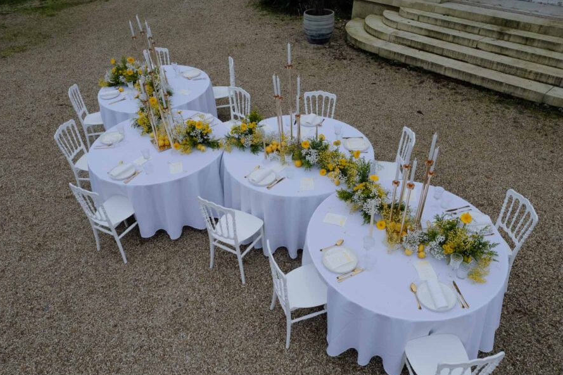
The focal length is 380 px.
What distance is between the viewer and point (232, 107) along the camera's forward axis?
742 cm

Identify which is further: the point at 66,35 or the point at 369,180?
the point at 66,35

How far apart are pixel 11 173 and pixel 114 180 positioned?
288cm

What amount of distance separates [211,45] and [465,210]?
8567mm

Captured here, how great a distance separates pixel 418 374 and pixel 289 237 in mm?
2013

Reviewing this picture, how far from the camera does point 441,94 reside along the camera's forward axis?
7679mm

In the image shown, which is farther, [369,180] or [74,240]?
[74,240]

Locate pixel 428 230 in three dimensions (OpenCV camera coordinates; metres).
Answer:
(1.31, 0.38, 3.43)

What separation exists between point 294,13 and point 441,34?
204 inches

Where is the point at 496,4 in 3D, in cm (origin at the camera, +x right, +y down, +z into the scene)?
(506, -430, 910)

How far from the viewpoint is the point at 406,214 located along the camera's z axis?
364cm

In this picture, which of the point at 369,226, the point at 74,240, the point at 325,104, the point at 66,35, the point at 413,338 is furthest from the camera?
the point at 66,35

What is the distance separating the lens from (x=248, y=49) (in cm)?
1003

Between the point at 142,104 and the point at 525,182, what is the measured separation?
568 centimetres

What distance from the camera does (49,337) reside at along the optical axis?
388 cm

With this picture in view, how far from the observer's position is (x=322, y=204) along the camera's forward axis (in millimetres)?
4020

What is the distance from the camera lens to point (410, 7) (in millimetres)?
9587

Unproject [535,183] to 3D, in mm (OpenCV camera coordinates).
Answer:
(3597, -57, 5452)

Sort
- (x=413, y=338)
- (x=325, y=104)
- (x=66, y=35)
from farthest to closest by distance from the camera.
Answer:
(x=66, y=35) > (x=325, y=104) > (x=413, y=338)

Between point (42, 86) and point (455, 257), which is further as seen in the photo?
point (42, 86)

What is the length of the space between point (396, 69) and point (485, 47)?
1.83m

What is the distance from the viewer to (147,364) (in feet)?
11.9

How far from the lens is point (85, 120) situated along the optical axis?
21.5ft
